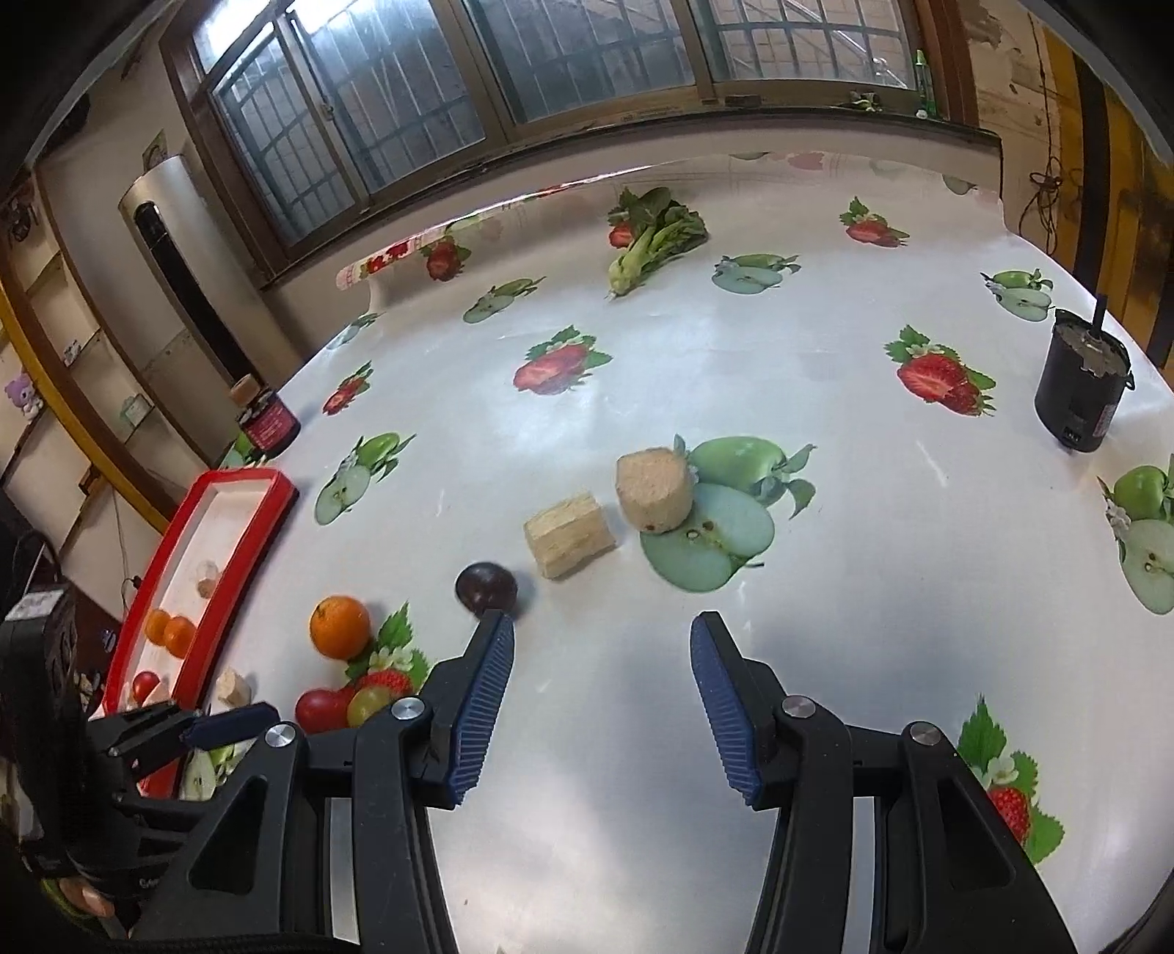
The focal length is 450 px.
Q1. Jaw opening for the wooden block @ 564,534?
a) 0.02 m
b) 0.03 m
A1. b) 0.03 m

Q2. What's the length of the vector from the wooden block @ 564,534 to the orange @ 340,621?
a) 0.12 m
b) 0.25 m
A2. a) 0.12 m

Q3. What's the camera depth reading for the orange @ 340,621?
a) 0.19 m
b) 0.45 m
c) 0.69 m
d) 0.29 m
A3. a) 0.19 m

